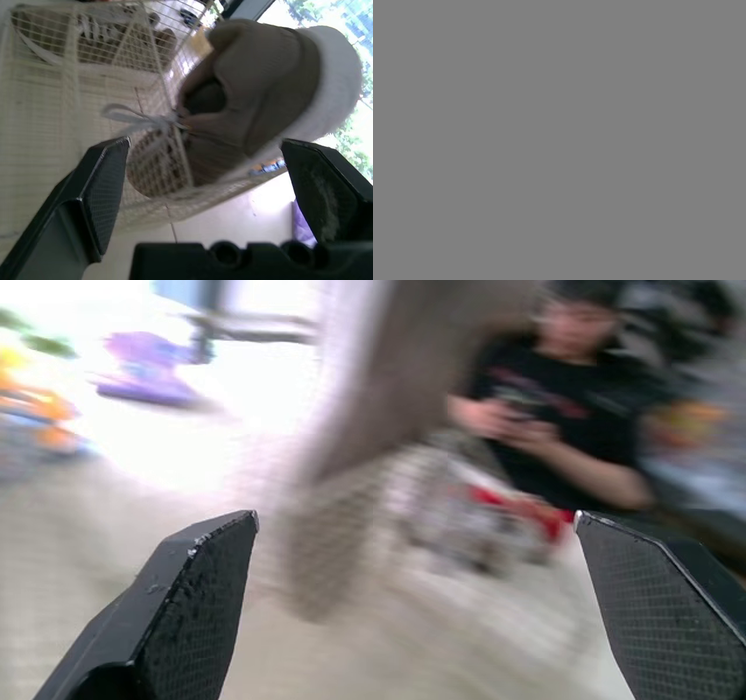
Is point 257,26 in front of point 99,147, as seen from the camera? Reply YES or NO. NO
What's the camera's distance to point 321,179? 7.4 centimeters
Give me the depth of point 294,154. 9.2 centimeters
